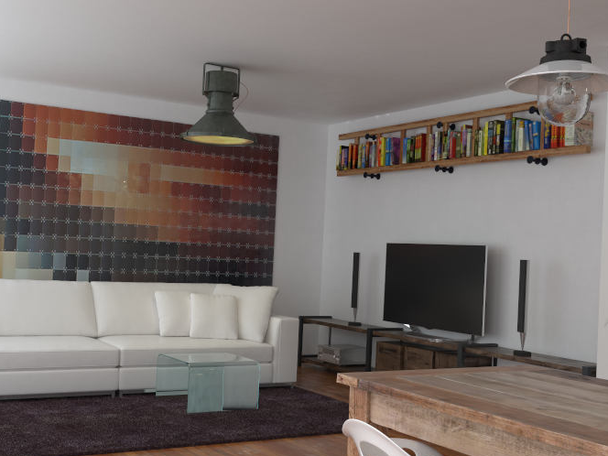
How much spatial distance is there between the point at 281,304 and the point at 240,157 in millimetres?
1556

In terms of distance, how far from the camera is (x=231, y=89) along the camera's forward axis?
591cm

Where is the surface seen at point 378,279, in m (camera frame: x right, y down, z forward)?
(0.71, 0.49, 7.75)

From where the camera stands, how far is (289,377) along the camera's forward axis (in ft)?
21.9

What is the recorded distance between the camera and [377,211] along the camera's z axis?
782 centimetres

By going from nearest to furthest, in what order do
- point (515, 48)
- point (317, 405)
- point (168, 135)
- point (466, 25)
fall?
point (466, 25) < point (515, 48) < point (317, 405) < point (168, 135)

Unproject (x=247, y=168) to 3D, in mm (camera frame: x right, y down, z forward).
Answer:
(-563, -589, 8084)

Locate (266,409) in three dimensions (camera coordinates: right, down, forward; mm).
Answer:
(-270, 1289, 5742)

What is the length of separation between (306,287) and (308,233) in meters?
0.56

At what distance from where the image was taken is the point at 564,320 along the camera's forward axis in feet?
19.4

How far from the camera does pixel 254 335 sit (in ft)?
21.6

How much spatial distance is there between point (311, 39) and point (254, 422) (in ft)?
8.22

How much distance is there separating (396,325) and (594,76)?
4952mm

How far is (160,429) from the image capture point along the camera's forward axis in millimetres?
4940

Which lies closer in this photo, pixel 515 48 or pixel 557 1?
pixel 557 1

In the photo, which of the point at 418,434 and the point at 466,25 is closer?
the point at 418,434

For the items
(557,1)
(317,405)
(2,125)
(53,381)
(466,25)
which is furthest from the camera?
(2,125)

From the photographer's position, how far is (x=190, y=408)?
5.48 metres

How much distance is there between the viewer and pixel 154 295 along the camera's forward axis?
674 centimetres

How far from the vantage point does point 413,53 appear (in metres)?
5.45

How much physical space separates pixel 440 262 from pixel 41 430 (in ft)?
11.4

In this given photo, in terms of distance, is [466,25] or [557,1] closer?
[557,1]

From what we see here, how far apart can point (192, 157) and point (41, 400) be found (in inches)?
116
